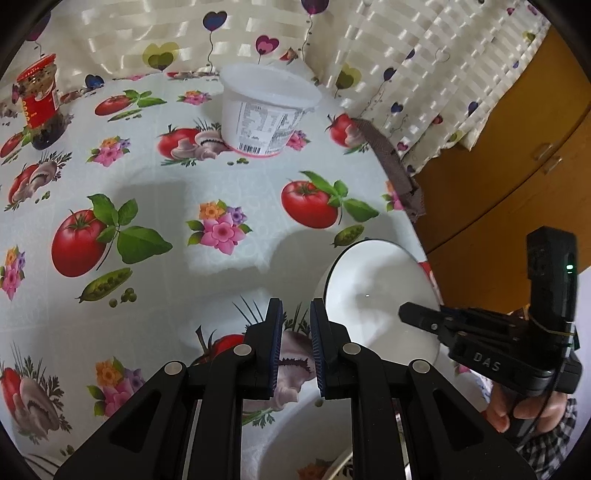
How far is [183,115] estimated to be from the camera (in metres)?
0.252

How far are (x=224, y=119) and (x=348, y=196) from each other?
0.596 feet

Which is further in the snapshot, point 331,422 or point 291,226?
point 291,226

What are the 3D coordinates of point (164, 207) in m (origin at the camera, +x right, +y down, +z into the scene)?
(-0.120, -0.038, 0.184)

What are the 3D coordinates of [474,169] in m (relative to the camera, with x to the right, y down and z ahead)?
(0.672, -0.293, 0.611)

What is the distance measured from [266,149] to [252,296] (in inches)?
6.69

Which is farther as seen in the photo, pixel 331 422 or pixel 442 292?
pixel 442 292

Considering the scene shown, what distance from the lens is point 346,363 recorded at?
73 millimetres

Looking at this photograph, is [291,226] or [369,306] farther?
[291,226]

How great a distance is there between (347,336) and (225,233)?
0.478ft

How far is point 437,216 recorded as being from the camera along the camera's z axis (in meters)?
0.808

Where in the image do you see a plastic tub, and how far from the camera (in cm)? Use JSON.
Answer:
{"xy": [268, 111], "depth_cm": 19.4}

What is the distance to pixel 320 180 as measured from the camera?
0.277m

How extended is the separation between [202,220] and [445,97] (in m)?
0.778

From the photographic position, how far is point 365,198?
0.953 feet

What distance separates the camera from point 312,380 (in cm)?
16.3

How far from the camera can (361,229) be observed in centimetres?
26.2

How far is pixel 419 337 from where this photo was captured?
162 mm
